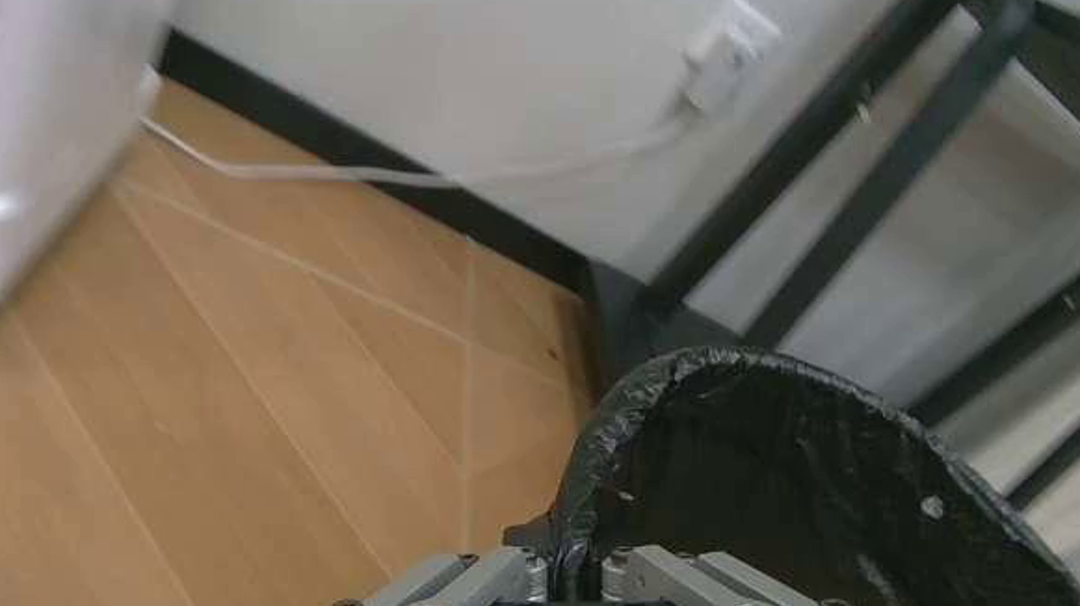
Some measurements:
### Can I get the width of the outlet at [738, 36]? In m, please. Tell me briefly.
The breadth of the outlet at [738, 36] is about 0.080 m.

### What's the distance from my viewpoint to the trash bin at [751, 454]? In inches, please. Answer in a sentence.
The z-distance from the camera to the trash bin at [751, 454] is 11.3 in.

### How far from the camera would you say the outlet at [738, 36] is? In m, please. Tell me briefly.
The outlet at [738, 36] is at a depth of 0.862 m.

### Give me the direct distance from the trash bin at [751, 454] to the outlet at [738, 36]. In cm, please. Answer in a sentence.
Measured point to point, the trash bin at [751, 454] and the outlet at [738, 36] are 73.5 cm apart.

